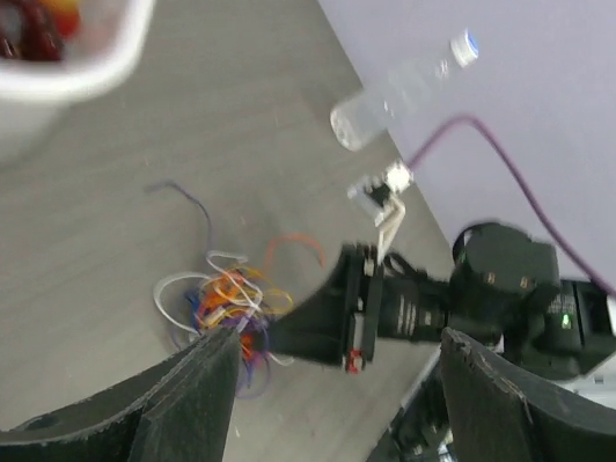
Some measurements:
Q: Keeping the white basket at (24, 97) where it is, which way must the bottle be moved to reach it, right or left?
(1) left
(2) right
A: 1
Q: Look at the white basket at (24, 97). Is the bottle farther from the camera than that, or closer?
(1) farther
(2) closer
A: 1
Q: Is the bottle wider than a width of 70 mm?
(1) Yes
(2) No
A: 2
